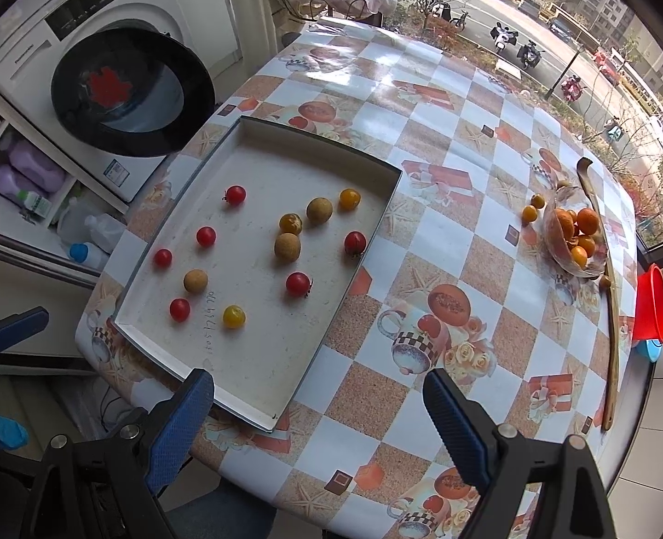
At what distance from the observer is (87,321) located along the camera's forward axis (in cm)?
26.1

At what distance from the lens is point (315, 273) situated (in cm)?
28.3

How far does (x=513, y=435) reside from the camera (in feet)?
0.212

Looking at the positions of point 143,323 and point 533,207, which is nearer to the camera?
point 143,323

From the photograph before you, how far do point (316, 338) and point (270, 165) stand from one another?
206 millimetres

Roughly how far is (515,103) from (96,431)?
158.6 cm

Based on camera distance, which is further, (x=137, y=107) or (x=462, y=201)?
(x=137, y=107)

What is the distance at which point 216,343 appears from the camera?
0.260 meters

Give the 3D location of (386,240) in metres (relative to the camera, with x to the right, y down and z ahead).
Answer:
(0.059, -0.031, 0.299)

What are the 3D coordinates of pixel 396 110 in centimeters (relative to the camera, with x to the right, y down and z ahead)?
(9.4, -22.9, 35.3)

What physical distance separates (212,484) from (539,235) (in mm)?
1059

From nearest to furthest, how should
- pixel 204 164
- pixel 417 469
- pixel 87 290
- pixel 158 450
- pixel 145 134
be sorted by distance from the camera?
pixel 158 450, pixel 417 469, pixel 204 164, pixel 87 290, pixel 145 134

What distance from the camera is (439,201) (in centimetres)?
31.4

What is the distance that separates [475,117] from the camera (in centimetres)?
36.1

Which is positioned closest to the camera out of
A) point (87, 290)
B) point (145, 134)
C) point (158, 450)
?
point (158, 450)

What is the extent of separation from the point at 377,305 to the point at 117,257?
12.88 inches

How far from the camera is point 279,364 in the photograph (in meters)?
0.258

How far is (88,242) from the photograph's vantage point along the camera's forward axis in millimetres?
668

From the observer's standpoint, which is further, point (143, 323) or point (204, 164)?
point (204, 164)

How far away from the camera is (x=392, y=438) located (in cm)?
24.3

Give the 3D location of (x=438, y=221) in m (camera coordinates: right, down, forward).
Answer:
(0.123, -0.057, 0.307)

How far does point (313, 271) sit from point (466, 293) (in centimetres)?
16.9

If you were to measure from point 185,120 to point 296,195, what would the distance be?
1.803 feet
